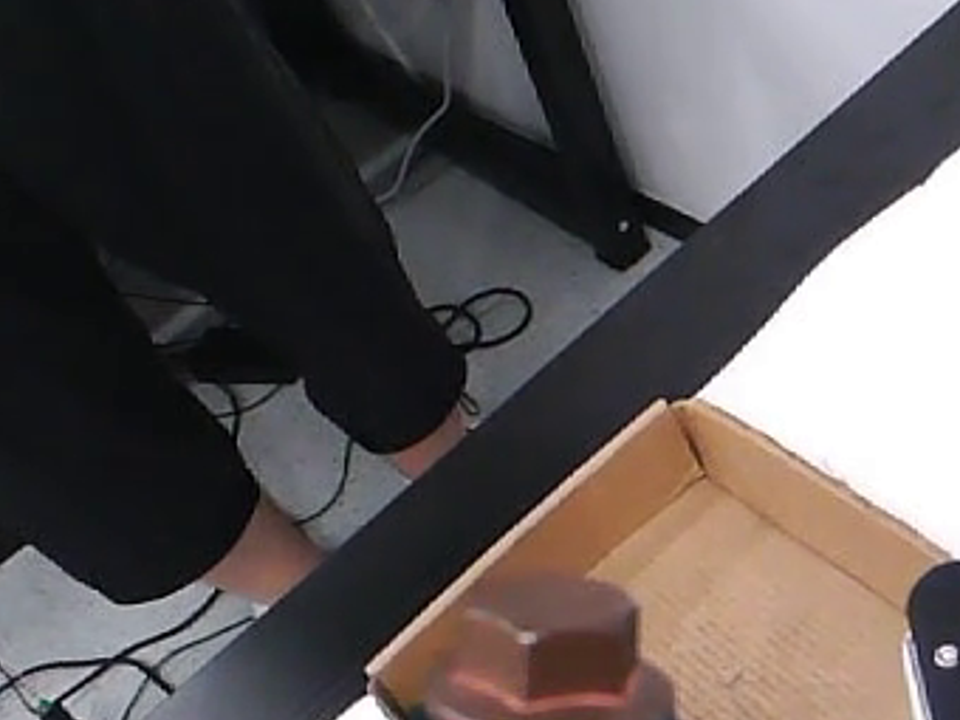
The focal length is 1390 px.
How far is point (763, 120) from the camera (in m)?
1.38
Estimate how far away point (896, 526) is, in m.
0.46
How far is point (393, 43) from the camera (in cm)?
197.2
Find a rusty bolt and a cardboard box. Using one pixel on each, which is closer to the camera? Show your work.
Rusty bolt: pixel (543, 676), depth ≈ 10.3 cm
Cardboard box: pixel (769, 577), depth ≈ 50.6 cm
Depths: 10.3 < 50.6
Answer: rusty bolt
